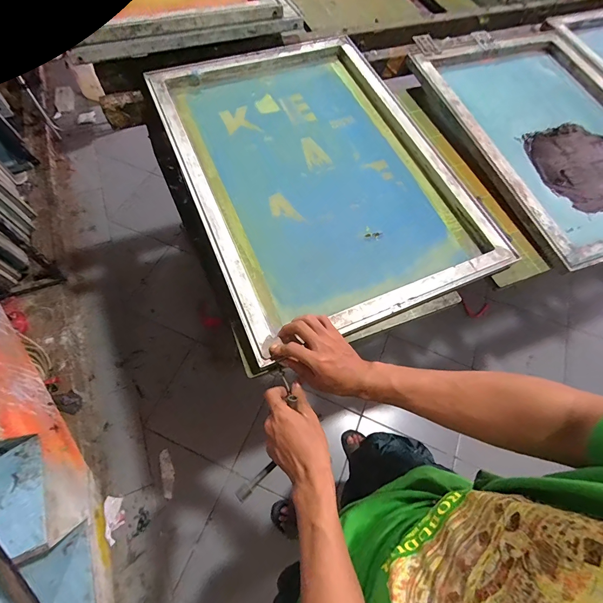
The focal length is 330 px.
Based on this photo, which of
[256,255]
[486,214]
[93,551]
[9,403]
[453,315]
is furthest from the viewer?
[453,315]

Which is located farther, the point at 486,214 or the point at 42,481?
the point at 42,481

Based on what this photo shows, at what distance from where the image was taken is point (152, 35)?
29.66 inches

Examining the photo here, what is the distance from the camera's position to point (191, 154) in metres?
0.671

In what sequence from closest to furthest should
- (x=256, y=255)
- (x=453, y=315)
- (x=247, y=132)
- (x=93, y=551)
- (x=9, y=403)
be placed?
(x=256, y=255) → (x=247, y=132) → (x=9, y=403) → (x=93, y=551) → (x=453, y=315)

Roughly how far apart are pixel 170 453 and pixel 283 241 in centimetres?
115.6

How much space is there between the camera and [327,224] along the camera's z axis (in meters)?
0.652

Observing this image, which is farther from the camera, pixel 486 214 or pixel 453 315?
pixel 453 315

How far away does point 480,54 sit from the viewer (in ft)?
3.194

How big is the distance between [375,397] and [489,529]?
19.4cm

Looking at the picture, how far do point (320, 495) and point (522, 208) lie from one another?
2.288ft

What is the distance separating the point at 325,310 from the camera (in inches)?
22.47

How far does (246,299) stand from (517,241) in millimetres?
575

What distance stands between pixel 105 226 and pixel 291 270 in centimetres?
184.4

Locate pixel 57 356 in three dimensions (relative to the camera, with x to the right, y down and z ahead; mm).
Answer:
(-1097, 247, 1462)

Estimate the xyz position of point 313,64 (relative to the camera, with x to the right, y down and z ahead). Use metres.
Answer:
(0.033, -0.650, 0.892)

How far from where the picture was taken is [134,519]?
1.246 meters

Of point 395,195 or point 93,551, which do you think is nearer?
point 395,195

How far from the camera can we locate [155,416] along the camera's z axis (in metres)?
1.428

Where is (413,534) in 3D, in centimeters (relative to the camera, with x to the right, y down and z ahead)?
(12.6, 26.3, 36.7)

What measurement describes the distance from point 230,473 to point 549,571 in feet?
4.142

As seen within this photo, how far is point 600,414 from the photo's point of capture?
0.316 meters

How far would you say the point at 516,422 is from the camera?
1.185ft
